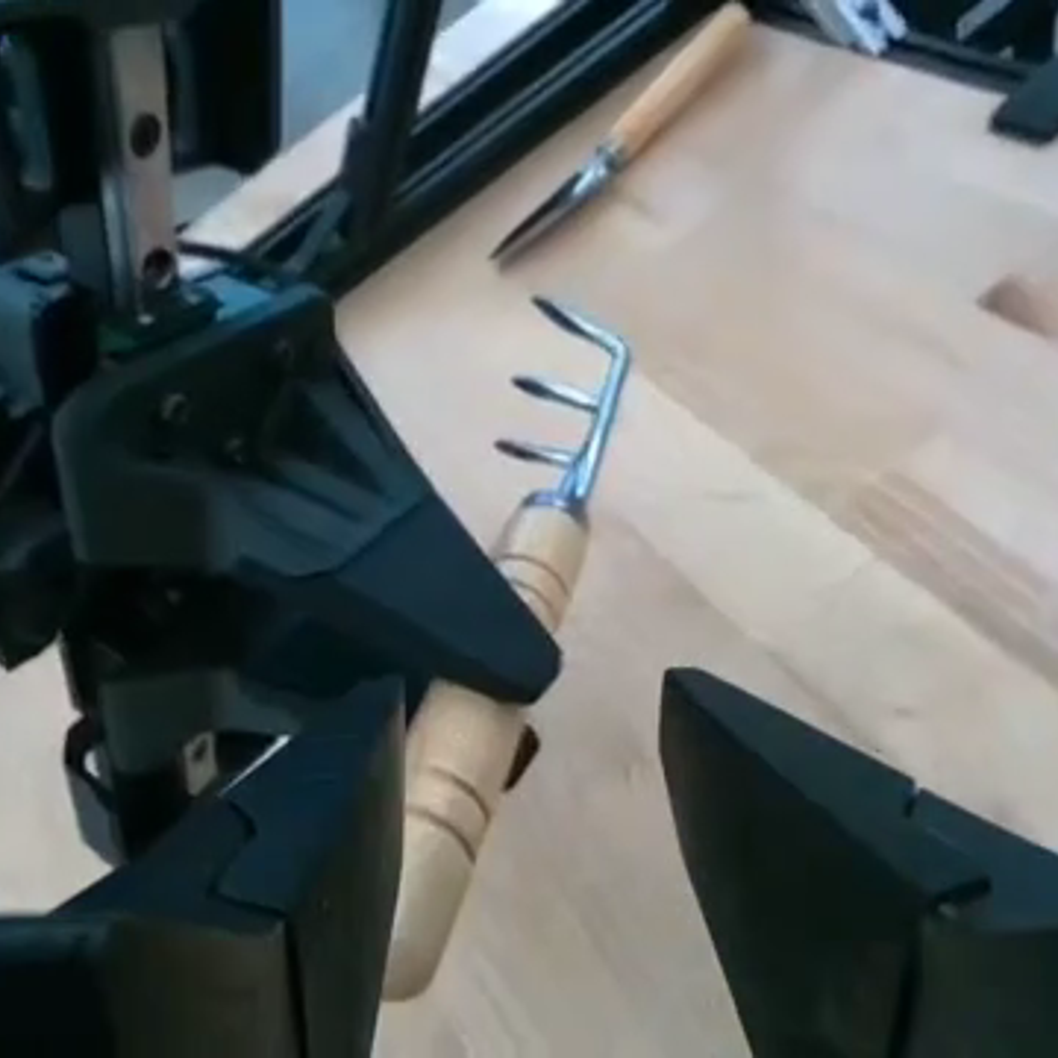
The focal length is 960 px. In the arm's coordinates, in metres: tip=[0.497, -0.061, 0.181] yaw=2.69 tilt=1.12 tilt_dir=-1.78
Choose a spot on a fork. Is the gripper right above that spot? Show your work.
Fork: pixel (524, 545)
Where the gripper would land: (802, 1045)
Gap right in the picture ≈ -0.010 m
Gap up in the picture ≈ 0.051 m
Picture right, in the arm's axes = (cos(yaw), sin(yaw)) = (cos(2.69), sin(2.69)) = (-0.900, 0.436)
Picture up, in the arm's axes = (-sin(yaw), cos(yaw)) = (-0.436, -0.900)
Move = gap right × picture right + gap up × picture up = -0.010 × (-0.900, 0.436) + 0.051 × (-0.436, -0.900) = (-0.013, -0.050) m
Target = tip + move = (0.497, -0.061) + (-0.013, -0.050) = (0.484, -0.111) m
Distance to move = √((-0.013)² + (-0.050)²) = 0.052 m
Lined up (within 0.02 m)? 0.052 ≥ 0.02, so no
